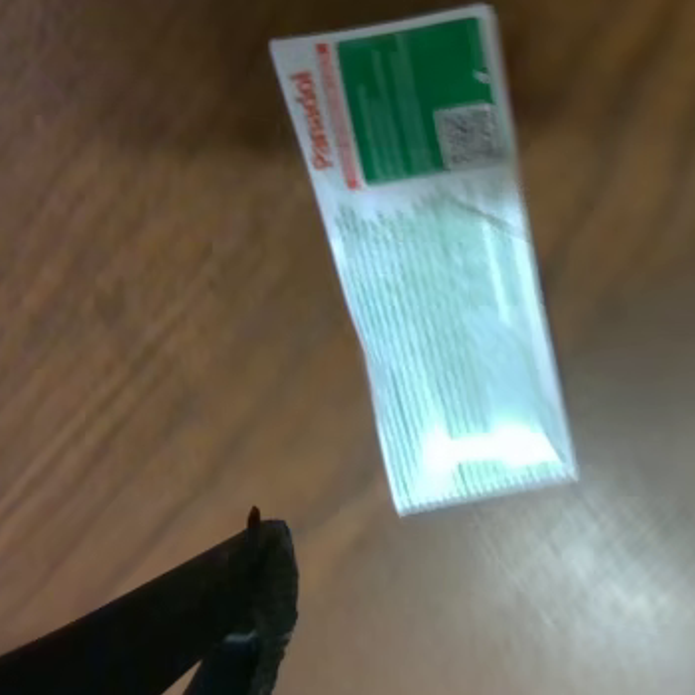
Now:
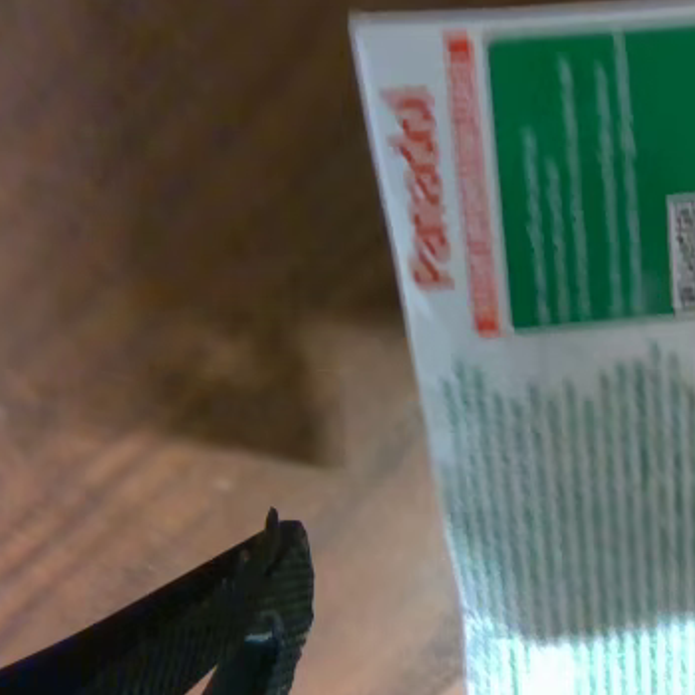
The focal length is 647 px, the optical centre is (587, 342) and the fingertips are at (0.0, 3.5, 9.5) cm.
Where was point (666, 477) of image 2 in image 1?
[458, 258]
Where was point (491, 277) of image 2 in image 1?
[351, 158]
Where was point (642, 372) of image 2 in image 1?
[435, 201]
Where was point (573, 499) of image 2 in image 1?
[410, 275]
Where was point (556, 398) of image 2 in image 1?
[393, 219]
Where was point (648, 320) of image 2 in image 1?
[435, 174]
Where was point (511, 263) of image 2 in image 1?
[360, 150]
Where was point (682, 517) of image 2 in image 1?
[471, 281]
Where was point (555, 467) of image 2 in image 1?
[398, 257]
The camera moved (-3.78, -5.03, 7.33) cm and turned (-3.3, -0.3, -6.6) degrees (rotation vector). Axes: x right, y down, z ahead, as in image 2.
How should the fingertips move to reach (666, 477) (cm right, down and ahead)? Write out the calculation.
Same point in image 1: (458, 258)
Lens distortion: small
Without the rotation = (458, 258) rotated by (3.3, 0.3, 6.6) degrees = (473, 206)
Disparity in y = 206 - 477 = -271 px
Pixels from centre = 206 - 342 = -136 px
Depth = (focal length * move down - pixels from centre * move ahead) / disparity = (647 * (-5.03) - (-136) * 7.33) / (-271) = (-3254.41 - (-996.88)) / (-271) = -2257.53 / (-271) = 8.3 cm
Right of the camera = (x - centre x) * depth / focal length = (666 - 587) * 8.3 / 647 = 1.0 cm
Down from the camera = (y - centre y) * depth / focal length = (477 - 342) * 8.3 / 647 = 1.7 cm
Offset = (right, down, depth) - fingertips = (1.0, 1.7, 8.3) - (0.0, 3.5, 9.5) = (1.0, -1.8, -1.2) cm
Between the fingers? no
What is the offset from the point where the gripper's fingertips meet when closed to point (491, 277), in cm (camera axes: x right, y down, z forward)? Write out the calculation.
Same point in image 1: (351, 158)
Lens distortion: small
Without the rotation = (351, 158) rotated by (3.3, 0.3, 6.6) degrees = (376, 91)
Disparity in y = 91 - 277 = -186 px
Pixels from centre = 91 - 342 = -251 px
Depth = (focal length * move down - pixels from centre * move ahead) / disparity = (647 * (-5.03) - (-251) * 7.33) / (-186) = (-3254.41 - (-1839.83)) / (-186) = -1414.58 / (-186) = 7.6 cm
Right of the camera = (x - centre x) * depth / focal length = (491 - 587) * 7.6 / 647 = -1.1 cm
Down from the camera = (y - centre y) * depth / focal length = (277 - 342) * 7.6 / 647 = -0.8 cm
Offset = (right, down, depth) - fingertips = (-1.1, -0.8, 7.6) - (0.0, 3.5, 9.5) = (-1.1, -4.3, -1.9) cm
Between the fingers? no
